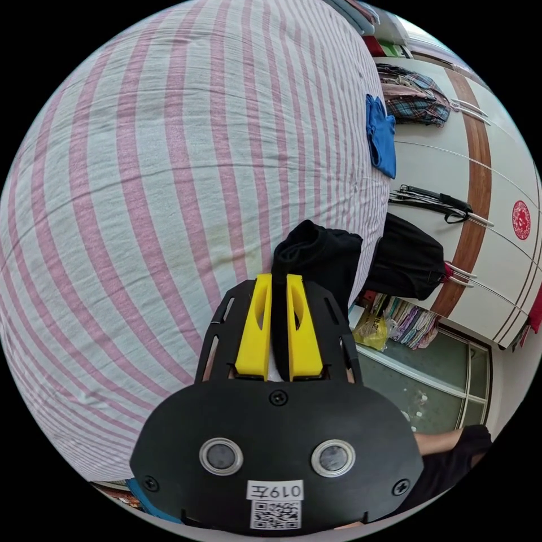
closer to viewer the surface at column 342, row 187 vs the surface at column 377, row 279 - The surface at column 342, row 187
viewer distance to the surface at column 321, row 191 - 21.6 centimetres
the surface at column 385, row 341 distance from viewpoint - 149.8 centimetres
